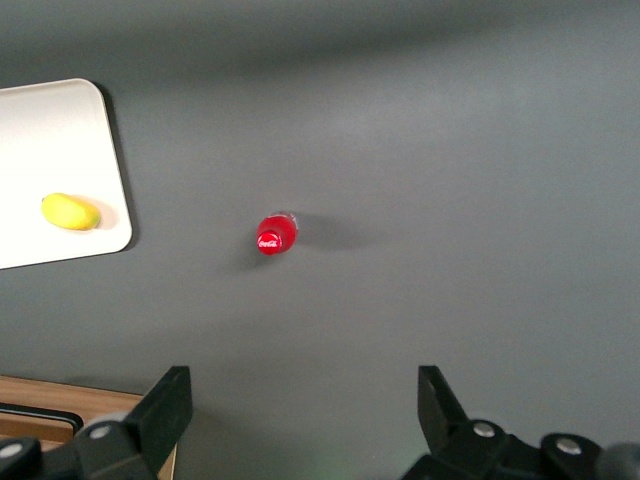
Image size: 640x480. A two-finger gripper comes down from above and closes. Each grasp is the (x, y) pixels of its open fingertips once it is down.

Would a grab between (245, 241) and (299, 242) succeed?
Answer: Yes

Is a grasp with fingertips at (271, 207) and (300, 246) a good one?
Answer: No

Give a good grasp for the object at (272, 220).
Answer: [[251, 235], [294, 235]]

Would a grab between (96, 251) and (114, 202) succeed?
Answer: No

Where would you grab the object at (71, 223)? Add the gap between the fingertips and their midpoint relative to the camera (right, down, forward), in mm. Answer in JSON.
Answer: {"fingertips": [[65, 230], [82, 194]], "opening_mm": 65, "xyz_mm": [-388, -43, 591]}

